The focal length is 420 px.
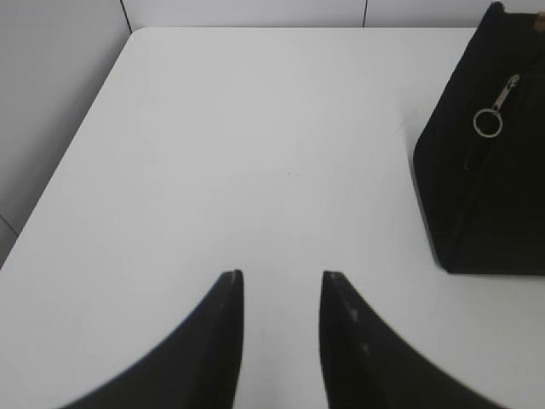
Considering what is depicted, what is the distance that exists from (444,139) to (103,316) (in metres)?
0.295

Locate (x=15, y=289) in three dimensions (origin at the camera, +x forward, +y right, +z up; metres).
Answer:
(0.317, -0.195, -0.073)

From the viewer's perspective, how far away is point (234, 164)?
1.350 feet

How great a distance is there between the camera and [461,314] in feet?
1.003

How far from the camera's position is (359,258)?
1.107 ft

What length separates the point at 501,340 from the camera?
293 millimetres

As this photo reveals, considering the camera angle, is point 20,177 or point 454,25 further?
point 454,25

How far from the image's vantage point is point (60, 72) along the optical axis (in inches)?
18.05

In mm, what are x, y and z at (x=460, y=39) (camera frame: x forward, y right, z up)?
(576, 253, 209)

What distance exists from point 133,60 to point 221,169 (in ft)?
0.806

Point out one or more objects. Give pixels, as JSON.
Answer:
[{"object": "silver ring-and-clip", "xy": [487, 122]}]

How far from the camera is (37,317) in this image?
30.2cm

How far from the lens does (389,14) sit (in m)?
0.595

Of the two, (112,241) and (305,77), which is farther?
(305,77)

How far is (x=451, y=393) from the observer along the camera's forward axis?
0.063m

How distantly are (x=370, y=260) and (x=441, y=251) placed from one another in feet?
0.181

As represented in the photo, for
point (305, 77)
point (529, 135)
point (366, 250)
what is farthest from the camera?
point (305, 77)

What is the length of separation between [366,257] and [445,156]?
4.03 inches
